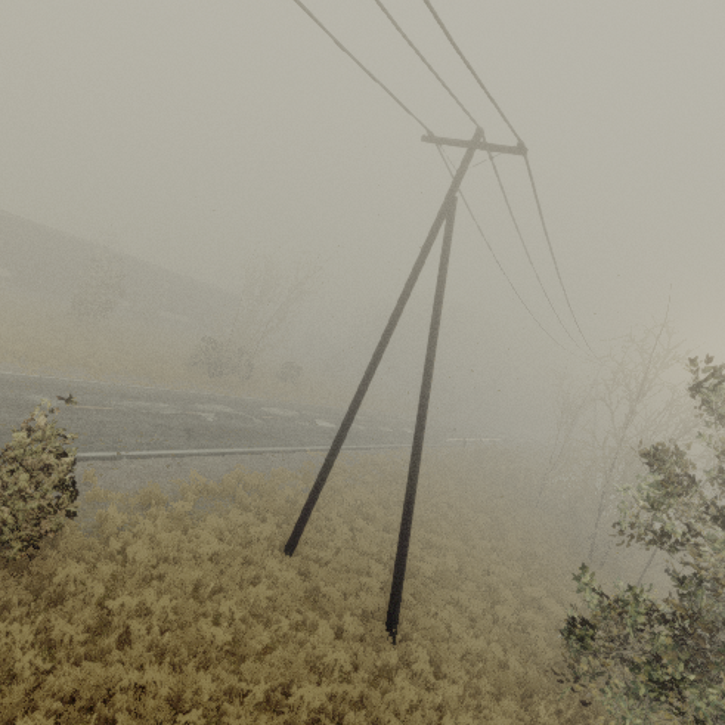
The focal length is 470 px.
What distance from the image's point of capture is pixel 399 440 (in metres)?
34.4

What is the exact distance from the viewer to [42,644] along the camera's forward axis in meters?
7.71

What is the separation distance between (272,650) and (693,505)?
8.73 metres

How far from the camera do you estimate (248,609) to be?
33.4 feet

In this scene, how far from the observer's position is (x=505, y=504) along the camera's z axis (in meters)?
28.7

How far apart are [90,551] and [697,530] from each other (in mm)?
11906

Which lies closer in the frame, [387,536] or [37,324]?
[387,536]

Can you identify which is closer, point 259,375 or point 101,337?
point 101,337

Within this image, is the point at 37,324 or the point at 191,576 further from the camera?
the point at 37,324

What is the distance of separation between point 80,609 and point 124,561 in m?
2.13

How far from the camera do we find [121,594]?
9.11 meters

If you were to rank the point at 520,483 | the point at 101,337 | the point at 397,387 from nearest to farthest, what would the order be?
the point at 101,337 → the point at 520,483 → the point at 397,387

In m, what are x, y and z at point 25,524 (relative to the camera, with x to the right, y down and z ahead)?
(-5.93, 2.87, 8.13)

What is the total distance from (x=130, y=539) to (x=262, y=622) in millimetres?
3593

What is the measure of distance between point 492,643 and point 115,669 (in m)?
9.32

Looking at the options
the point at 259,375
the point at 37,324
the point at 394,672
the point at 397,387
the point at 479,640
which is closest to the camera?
the point at 394,672

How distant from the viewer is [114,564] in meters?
10.3

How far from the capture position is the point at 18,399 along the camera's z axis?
15795 millimetres

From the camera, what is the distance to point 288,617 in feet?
34.6
